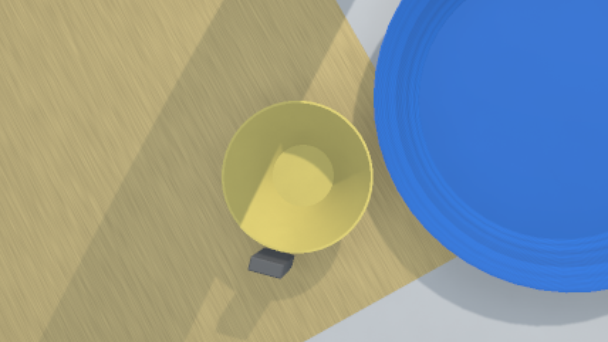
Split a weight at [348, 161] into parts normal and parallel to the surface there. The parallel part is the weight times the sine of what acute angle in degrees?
54°.
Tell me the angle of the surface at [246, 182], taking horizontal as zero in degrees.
54°.
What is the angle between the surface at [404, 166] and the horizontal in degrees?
42°.
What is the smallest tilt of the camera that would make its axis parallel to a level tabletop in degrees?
84°.
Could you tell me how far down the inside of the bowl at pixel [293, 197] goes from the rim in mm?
35 millimetres.
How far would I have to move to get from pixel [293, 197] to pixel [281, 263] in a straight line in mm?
56 millimetres.
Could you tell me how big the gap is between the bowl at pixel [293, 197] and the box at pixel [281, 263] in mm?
6 millimetres.
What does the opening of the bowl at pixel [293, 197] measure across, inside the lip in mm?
91 millimetres.
